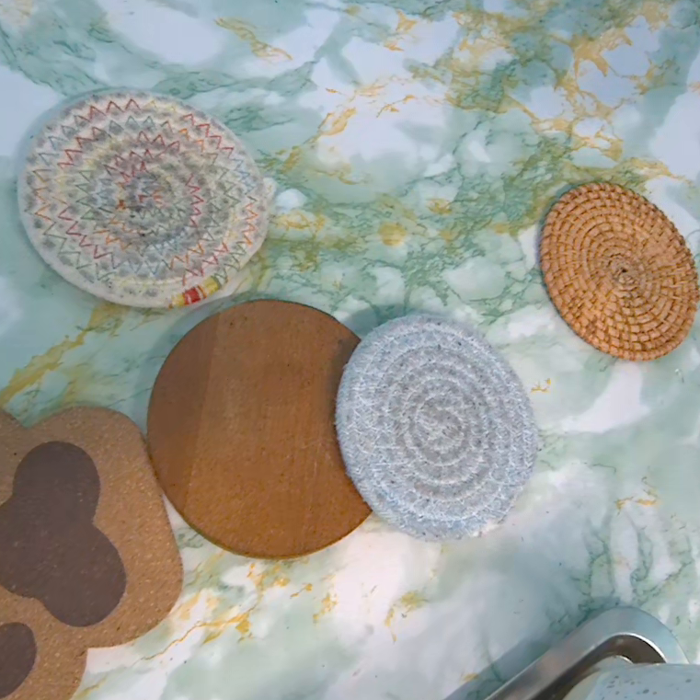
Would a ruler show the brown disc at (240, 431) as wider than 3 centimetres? yes
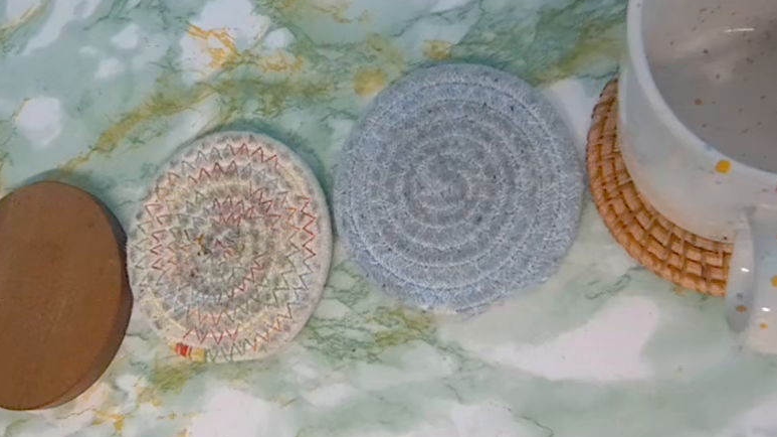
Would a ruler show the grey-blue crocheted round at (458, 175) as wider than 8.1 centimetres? yes
